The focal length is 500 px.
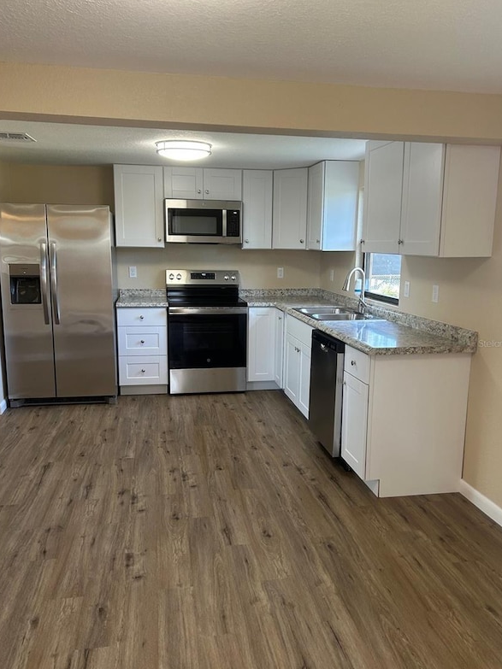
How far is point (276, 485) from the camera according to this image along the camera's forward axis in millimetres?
3188

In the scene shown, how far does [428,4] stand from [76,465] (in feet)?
10.5

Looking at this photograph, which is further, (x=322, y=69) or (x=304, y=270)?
(x=304, y=270)

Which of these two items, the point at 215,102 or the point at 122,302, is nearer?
the point at 215,102

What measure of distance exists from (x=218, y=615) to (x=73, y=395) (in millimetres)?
3115

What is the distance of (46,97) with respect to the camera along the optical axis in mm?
2179

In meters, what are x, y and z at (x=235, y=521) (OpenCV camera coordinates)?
(-0.09, 1.04, 2.77)

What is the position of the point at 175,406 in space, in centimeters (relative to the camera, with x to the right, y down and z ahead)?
(-71, 67, 471)

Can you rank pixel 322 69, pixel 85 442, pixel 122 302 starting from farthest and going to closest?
pixel 122 302
pixel 85 442
pixel 322 69

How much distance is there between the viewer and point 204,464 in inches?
137

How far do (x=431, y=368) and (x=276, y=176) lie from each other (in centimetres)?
297

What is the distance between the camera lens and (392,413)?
298cm

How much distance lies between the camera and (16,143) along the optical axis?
3.97 meters

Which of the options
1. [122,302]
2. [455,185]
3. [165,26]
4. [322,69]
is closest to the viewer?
[165,26]

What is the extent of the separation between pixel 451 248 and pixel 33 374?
3689mm

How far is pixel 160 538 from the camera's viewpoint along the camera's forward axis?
8.56ft

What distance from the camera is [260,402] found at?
190 inches

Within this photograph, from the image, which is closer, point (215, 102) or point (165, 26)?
point (165, 26)

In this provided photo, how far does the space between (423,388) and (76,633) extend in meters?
2.17

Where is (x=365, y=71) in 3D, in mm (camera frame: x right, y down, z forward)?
(496, -1139, 2205)

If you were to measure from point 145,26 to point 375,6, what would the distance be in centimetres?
79

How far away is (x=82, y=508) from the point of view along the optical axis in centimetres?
289

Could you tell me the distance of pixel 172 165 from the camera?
4943 millimetres
